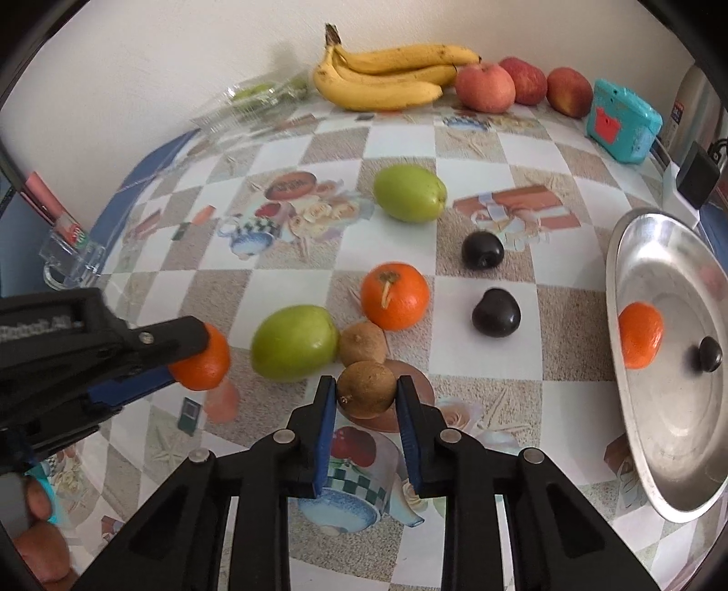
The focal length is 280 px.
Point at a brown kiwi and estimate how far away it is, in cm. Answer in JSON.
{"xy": [365, 386], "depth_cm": 11.3}
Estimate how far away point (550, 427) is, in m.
0.115
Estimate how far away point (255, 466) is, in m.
0.063
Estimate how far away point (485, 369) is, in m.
0.137
